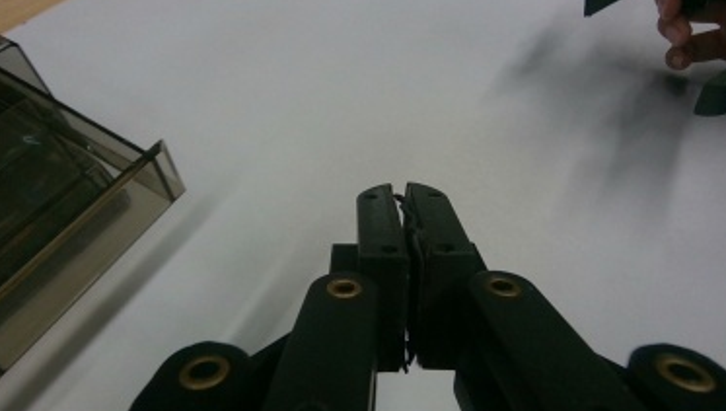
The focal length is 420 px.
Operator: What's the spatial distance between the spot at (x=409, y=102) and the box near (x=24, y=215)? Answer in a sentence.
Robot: It's about 22 cm.
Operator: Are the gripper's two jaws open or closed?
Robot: The jaws are closed, or very nearly so.
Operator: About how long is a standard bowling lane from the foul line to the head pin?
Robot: It is about 18.3 metres, or 60 feet, long.
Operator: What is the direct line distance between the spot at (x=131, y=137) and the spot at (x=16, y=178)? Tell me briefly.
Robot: Best guess: 9 cm.
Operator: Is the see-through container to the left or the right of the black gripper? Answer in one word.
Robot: Left
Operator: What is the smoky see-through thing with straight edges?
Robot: It is a tinted, transparent plastic container, like a box or tray.
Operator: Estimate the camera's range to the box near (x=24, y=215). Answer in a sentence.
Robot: It's about 18 cm away.
